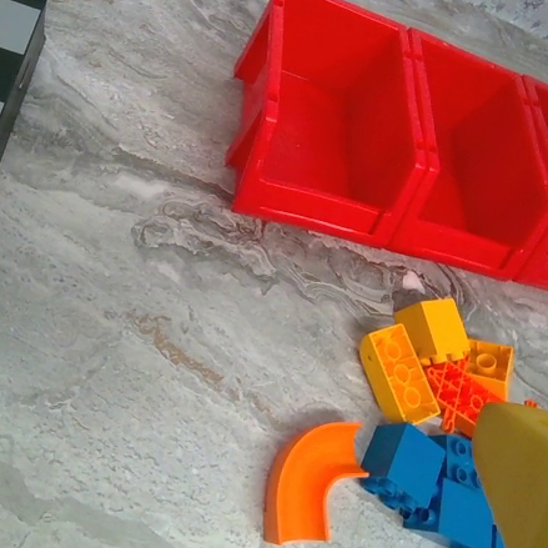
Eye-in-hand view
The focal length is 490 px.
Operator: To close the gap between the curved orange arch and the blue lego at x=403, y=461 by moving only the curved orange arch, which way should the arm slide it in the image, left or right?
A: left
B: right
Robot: B
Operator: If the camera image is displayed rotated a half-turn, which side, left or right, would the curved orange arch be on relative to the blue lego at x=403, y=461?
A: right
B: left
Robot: A
